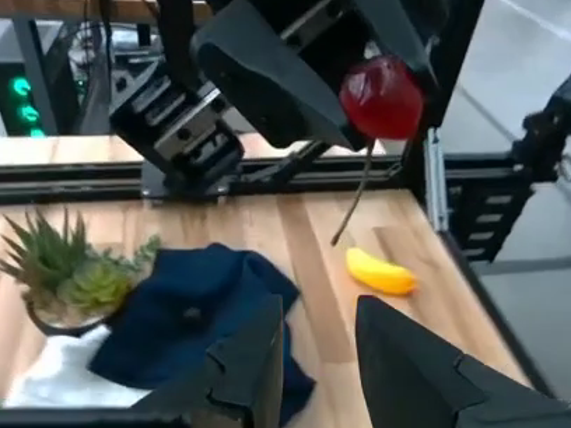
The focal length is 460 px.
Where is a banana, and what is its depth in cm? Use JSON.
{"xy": [377, 273], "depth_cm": 57.1}
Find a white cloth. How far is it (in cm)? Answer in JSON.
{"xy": [56, 383], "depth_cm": 41.8}
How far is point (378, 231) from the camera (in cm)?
67.2
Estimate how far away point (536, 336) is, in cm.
163.0
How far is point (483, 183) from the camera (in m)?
0.777
